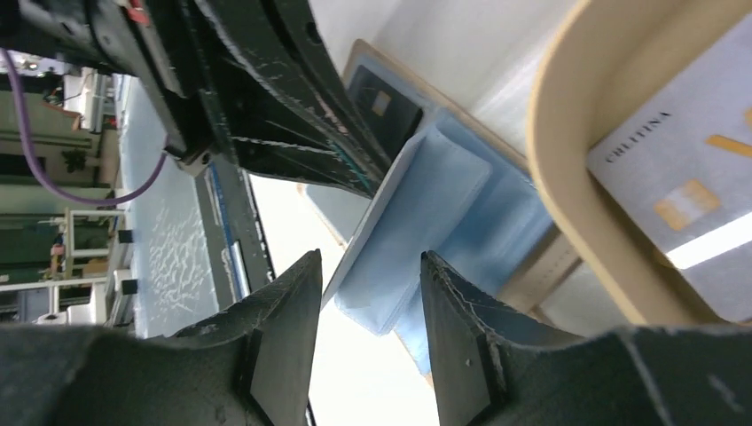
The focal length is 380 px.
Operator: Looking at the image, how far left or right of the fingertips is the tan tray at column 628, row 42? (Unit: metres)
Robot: Right 0.070m.
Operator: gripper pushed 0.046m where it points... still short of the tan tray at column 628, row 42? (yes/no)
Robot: No.
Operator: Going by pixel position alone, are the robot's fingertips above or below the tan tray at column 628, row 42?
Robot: Below.
